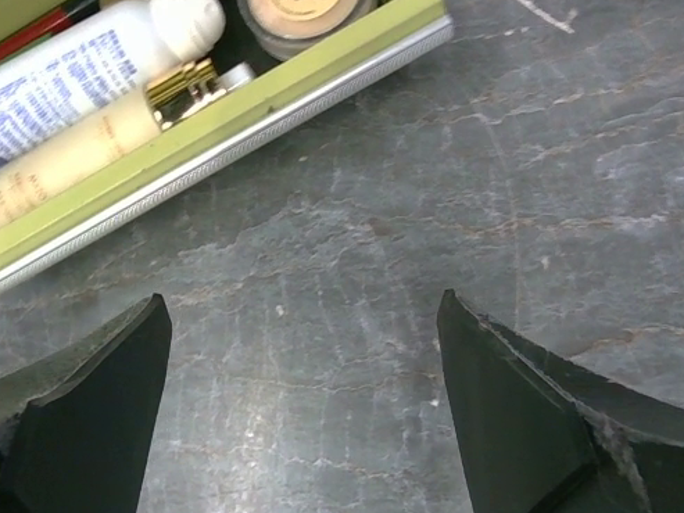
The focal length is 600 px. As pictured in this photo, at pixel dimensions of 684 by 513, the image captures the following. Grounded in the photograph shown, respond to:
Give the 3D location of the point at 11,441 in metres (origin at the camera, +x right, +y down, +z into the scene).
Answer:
(-0.039, 0.022, 0.068)

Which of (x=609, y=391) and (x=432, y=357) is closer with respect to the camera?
(x=609, y=391)

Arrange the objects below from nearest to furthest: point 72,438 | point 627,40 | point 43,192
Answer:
point 72,438, point 43,192, point 627,40

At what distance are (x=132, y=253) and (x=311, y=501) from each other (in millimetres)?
148

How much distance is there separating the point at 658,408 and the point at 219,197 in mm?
242

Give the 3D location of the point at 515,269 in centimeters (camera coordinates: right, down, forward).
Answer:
(7.4, 0.5, 26.2)

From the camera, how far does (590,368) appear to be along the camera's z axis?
24.8cm

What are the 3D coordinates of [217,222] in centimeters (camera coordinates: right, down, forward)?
(-6.2, -1.7, 29.4)

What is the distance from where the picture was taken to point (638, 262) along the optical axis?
0.831 ft

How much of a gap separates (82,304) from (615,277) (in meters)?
0.249

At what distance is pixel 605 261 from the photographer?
10.07 inches

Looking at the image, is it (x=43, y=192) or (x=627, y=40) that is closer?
(x=43, y=192)

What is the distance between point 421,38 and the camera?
22.6 cm

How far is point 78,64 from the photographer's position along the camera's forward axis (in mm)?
259

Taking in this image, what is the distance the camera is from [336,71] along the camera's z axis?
0.750 ft

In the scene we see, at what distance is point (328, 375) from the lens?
268 millimetres

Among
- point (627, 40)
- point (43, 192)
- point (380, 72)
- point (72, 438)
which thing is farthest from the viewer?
point (627, 40)

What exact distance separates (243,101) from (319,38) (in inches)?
2.26

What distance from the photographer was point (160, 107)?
0.846 feet

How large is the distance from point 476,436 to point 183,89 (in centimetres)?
20.0

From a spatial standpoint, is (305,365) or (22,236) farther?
(305,365)

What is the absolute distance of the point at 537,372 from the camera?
97 millimetres
